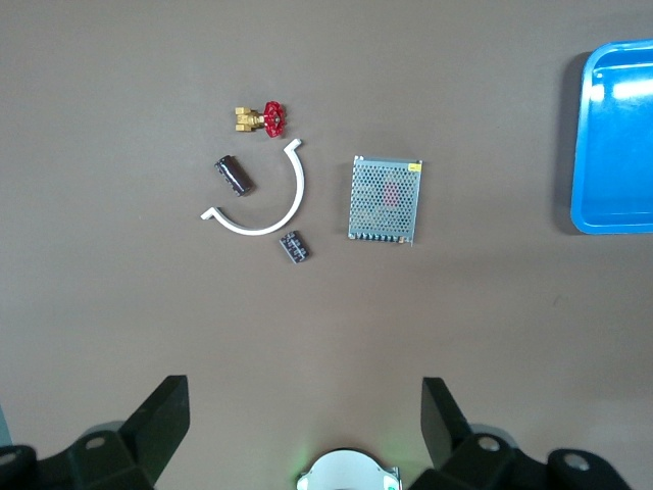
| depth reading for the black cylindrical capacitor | 61 centimeters |
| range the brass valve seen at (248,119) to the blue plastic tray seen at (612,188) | 56 centimeters |
